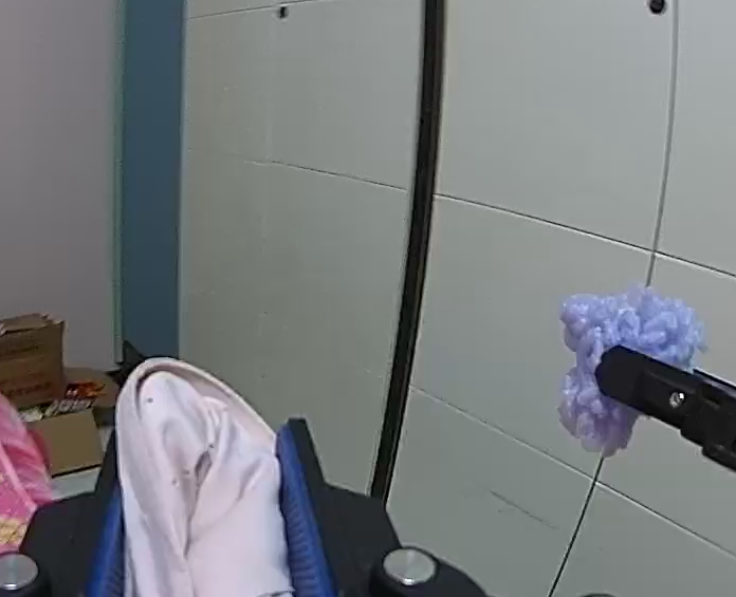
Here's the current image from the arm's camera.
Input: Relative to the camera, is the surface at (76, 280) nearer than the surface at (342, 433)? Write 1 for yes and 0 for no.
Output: 0
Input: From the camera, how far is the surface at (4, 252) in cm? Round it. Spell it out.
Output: one hundred sixty-one centimetres
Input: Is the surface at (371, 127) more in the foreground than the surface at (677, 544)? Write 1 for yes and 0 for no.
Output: 0
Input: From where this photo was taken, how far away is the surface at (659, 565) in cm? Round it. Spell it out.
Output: seventy-seven centimetres
